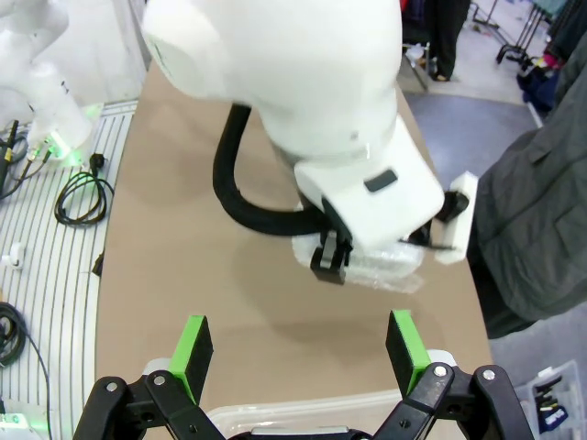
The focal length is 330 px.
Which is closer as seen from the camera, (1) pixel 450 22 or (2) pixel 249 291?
(2) pixel 249 291

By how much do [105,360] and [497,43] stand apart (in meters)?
4.055

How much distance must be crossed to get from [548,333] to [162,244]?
6.077 feet

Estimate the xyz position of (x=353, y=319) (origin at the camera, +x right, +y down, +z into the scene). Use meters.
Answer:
(0.086, 0.133, 0.457)

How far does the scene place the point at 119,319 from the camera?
43.9cm

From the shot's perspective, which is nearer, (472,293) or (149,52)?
(472,293)

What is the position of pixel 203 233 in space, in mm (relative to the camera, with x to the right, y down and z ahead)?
(-142, 12, 513)

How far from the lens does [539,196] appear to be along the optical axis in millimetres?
471

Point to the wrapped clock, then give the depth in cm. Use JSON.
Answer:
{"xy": [367, 267], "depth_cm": 36.5}

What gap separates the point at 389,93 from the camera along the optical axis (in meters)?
0.167

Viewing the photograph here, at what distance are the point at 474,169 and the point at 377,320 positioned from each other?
5.847 feet

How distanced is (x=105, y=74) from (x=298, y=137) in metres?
2.024

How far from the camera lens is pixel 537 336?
1326 millimetres

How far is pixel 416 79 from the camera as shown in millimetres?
2221

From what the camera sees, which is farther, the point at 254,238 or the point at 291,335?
the point at 254,238

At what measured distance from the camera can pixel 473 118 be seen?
6.814 feet

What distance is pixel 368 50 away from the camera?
13.3 cm

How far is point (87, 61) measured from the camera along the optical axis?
4.941 ft
